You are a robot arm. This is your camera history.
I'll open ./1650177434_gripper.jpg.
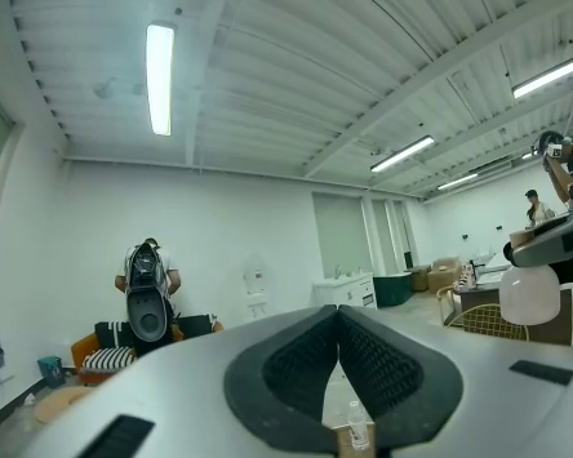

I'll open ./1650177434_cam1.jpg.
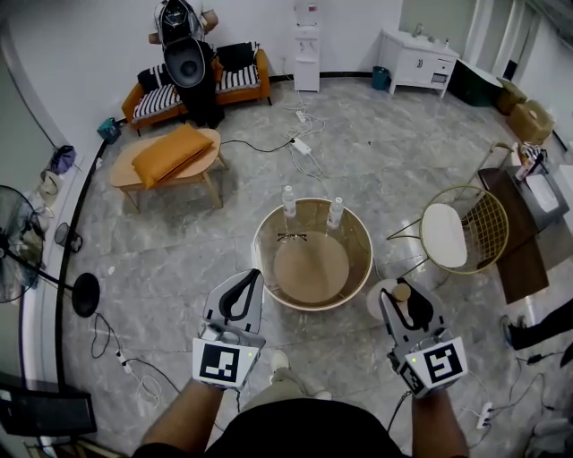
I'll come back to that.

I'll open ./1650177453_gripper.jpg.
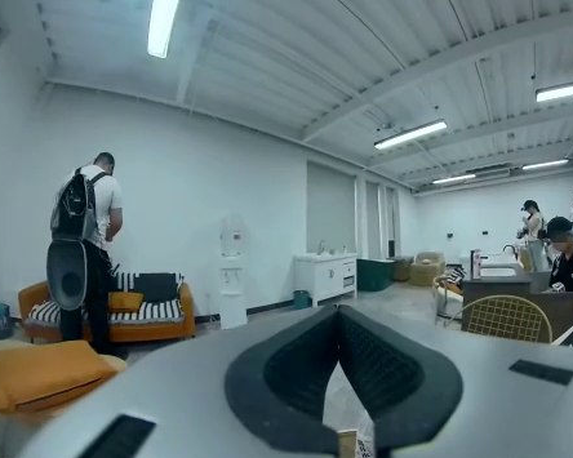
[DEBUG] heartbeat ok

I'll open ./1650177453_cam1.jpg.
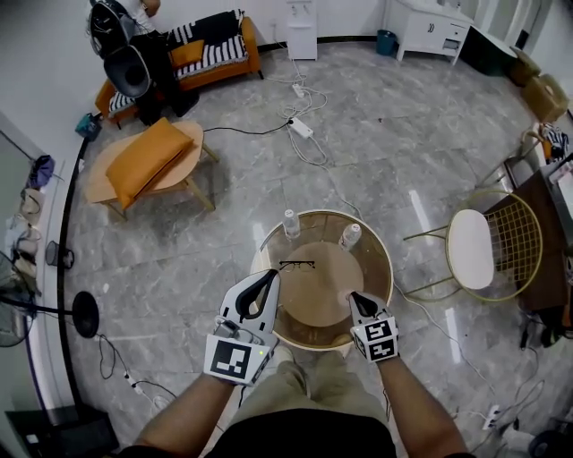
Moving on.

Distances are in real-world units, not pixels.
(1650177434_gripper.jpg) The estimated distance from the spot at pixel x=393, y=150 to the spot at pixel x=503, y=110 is 2.07 m.
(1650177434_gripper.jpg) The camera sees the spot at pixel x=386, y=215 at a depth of 4.57 m.
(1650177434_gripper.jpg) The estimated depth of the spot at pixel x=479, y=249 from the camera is 3.69 m.
